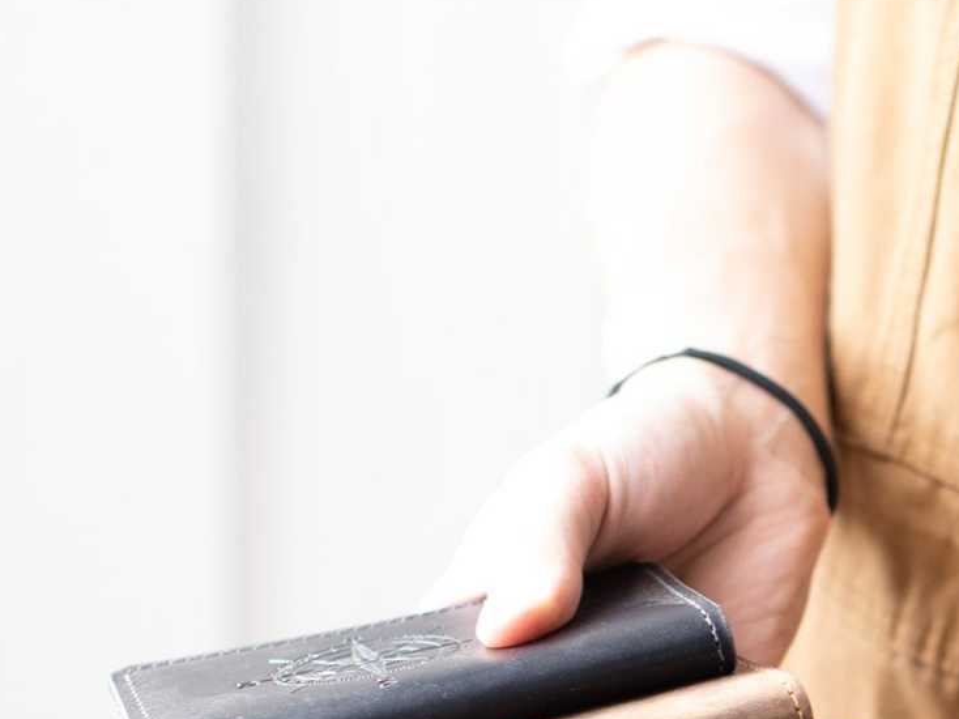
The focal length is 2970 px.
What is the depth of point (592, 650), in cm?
72.2
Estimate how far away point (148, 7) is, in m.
1.015
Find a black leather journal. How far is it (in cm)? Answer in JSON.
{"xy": [405, 688], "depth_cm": 70.0}
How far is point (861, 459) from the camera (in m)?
0.836
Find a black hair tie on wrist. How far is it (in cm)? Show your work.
Location: (775, 394)
Edge pixels: (670, 352), (836, 454)
Apparent span = √((836 - 670)² + (454 - 352)²) = 195 px
Actual span ≈ 5.4 cm
Depth = focal length · actual span / apparent span = 2970 · 5.4 / 195 = 82.2 cm
